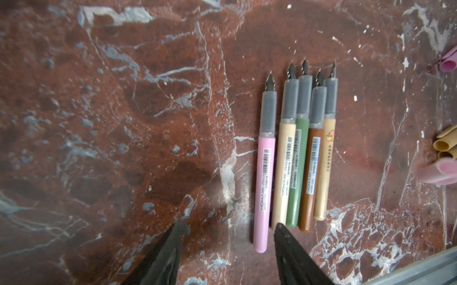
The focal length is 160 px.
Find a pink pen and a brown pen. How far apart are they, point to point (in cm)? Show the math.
Pink pen: pixel (267, 140), depth ≈ 11.4 cm
Brown pen: pixel (319, 90), depth ≈ 12.7 cm
Difference across the image ≈ 5.8 cm
Depth difference = 12.7 - 11.4 = 1.3 cm
Total distance = √(difference across the image² + depth difference²) = √(5.8² + 1.3²) = 5.9 cm
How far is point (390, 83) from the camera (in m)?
0.165
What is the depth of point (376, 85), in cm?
15.9
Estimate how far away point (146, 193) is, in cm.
10.1
